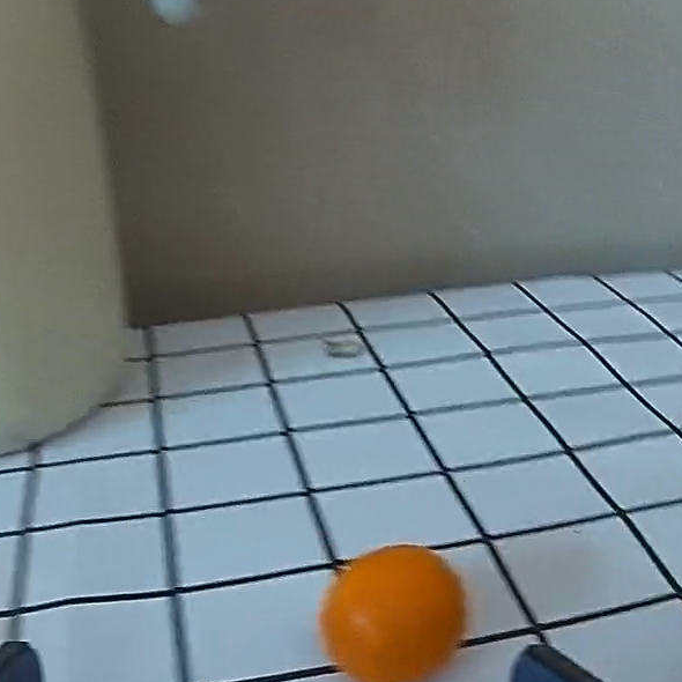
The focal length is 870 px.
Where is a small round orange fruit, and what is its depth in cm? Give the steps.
Pixel: (391, 617)
Endpoints: (322, 639), (463, 592)
Apparent span = sqrt((463 - 322)^2 + (639 - 592)^2) = 149 px
Real span ≈ 3.6 cm
Depth = focal length * real span / apparent span = 870 * 3.6 / 149 = 21.0 cm
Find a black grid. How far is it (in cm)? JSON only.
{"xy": [628, 460], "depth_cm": 29.3}
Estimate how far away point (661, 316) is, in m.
0.396
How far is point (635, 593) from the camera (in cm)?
23.4
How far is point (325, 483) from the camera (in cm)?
29.4
